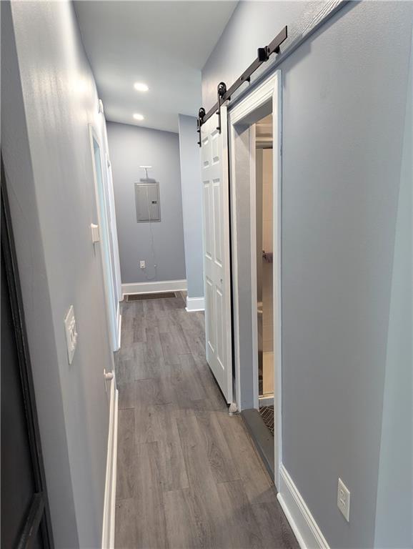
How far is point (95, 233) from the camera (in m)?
2.115
